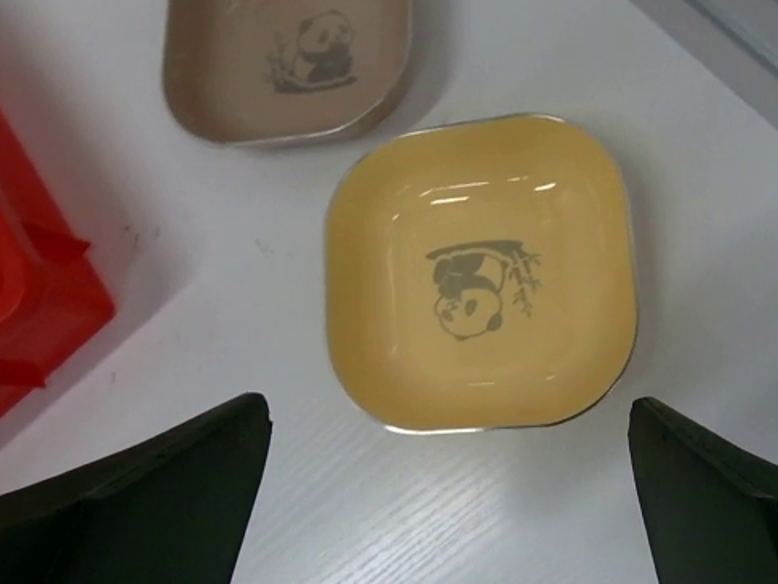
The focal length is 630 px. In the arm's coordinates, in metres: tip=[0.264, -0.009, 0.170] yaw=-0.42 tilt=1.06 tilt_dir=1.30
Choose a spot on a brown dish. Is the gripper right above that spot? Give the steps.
Brown dish: at (288, 40)
Spot straight below the gripper: (539, 423)
Error right in the image ≈ -0.146 m
Error up in the image ≈ 0.223 m
Image right, in the arm's axes = (cos(yaw), sin(yaw)) = (cos(-0.42), sin(-0.42)) = (0.913, -0.408)
Image up, in the arm's axes = (-sin(yaw), cos(yaw)) = (0.408, 0.913)
Move = error right × image right + error up × image up = -0.146 × (0.913, -0.408) + 0.223 × (0.408, 0.913) = (-0.042, 0.263) m
Target = tip + move = (0.264, -0.009) + (-0.042, 0.263) = (0.222, 0.254) m
Length of the move = √((-0.042)² + 0.263²) = 0.266 m
Lined up (within 0.02 m)? 0.266 ≥ 0.02, so no
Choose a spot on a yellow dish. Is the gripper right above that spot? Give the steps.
Yellow dish: at (481, 272)
Spot straight below the gripper: (539, 423)
Error right in the image ≈ -0.032 m
Error up in the image ≈ 0.077 m
Image right, in the arm's axes = (cos(yaw), sin(yaw)) = (cos(-0.42), sin(-0.42)) = (0.913, -0.408)
Image up, in the arm's axes = (-sin(yaw), cos(yaw)) = (0.408, 0.913)
Move = error right × image right + error up × image up = -0.032 × (0.913, -0.408) + 0.077 × (0.408, 0.913) = (0.002, 0.083) m
Target = tip + move = (0.264, -0.009) + (0.002, 0.083) = (0.266, 0.074) m
Length of the move = √(0.002² + 0.083²) = 0.083 m
Lined up (within 0.02 m)? 0.083 ≥ 0.02, so no
